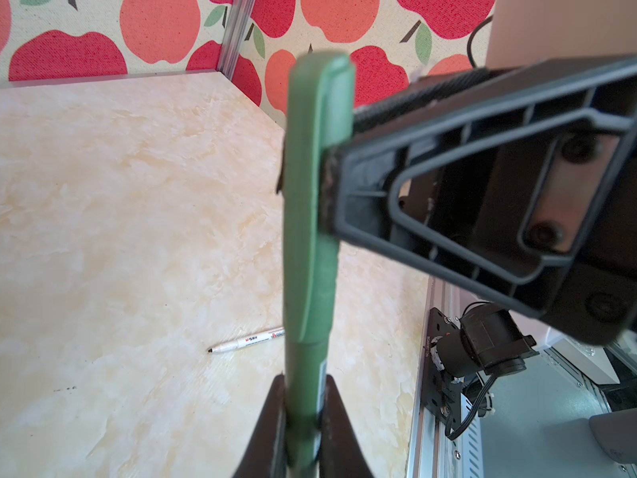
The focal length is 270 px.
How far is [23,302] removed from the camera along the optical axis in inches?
9.06

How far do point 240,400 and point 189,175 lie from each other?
0.318 m

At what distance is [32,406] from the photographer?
20.1cm

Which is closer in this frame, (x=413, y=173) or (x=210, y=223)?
(x=413, y=173)

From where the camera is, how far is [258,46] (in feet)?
2.195

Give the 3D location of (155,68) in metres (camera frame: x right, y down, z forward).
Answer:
(-0.353, -0.344, 0.549)

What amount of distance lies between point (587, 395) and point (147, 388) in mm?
985

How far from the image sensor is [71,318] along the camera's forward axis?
0.243 metres

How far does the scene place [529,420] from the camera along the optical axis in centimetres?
54.0

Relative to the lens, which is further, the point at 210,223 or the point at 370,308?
the point at 370,308

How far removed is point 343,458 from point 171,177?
0.432 metres

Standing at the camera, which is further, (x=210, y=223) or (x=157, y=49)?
(x=157, y=49)

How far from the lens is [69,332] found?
0.778 feet

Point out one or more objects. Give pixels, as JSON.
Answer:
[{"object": "dark green pen cap", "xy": [315, 198]}]

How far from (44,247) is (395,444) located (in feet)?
1.523

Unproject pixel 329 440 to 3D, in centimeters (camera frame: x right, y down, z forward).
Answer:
(0.2, 4.6, 6.6)

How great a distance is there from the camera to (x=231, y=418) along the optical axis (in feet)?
0.895

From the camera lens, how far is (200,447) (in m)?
0.247
